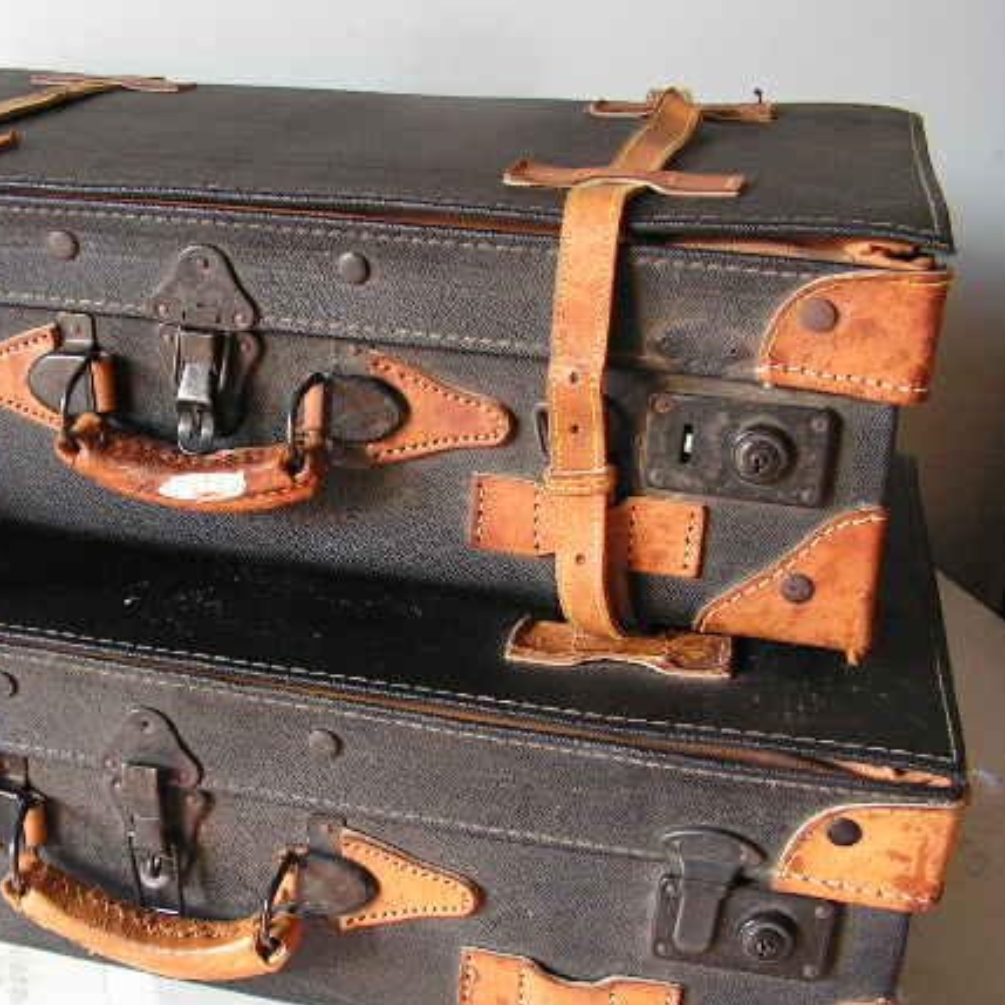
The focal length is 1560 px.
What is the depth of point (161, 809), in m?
0.716
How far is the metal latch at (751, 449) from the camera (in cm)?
63.1
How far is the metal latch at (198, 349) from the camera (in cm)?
69.0
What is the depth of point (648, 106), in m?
0.918
